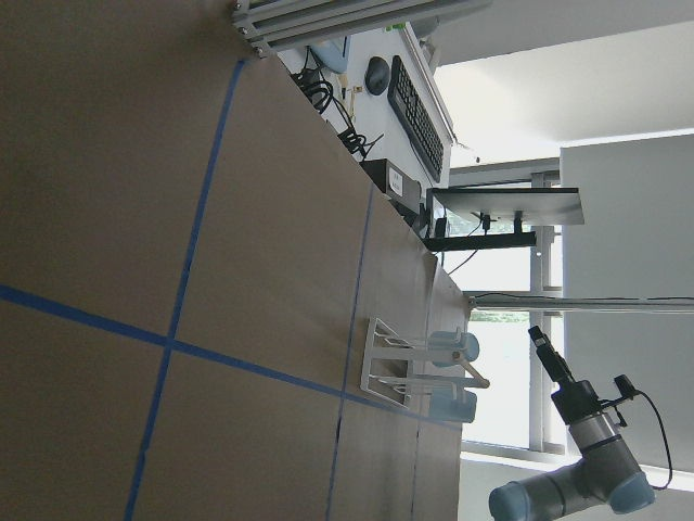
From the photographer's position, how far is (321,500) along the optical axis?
75.9 centimetres

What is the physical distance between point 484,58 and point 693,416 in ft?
6.096

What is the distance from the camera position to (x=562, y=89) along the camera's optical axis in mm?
2430

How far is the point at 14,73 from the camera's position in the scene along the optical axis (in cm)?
37.3

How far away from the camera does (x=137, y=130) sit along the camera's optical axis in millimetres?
473

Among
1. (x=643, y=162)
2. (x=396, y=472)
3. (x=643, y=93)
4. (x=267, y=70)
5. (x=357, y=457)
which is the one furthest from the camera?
(x=643, y=162)

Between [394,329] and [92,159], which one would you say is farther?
[394,329]

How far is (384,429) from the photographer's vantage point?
0.977 m

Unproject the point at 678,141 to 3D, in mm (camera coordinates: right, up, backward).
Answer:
(1674, 616, -2541)

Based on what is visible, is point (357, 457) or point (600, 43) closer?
point (357, 457)

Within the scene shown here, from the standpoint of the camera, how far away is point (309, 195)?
0.750 meters

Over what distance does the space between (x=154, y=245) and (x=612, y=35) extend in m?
2.231

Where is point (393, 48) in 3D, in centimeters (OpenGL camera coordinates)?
(12.1, 57.1, -134.0)

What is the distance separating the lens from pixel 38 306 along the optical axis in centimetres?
38.7

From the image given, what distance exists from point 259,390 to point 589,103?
8.101 ft

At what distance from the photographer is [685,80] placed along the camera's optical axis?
2.253 m

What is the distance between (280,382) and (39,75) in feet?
1.446

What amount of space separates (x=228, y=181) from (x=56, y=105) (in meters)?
0.210

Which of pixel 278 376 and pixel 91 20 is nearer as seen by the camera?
pixel 91 20

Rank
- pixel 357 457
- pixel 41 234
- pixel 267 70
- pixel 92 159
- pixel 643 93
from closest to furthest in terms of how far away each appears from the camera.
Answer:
pixel 41 234 < pixel 92 159 < pixel 267 70 < pixel 357 457 < pixel 643 93

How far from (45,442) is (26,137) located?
234 mm

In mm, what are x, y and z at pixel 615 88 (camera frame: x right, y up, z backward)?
(1258, 822, -2362)

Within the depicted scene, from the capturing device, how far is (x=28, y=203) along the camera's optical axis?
0.382 metres
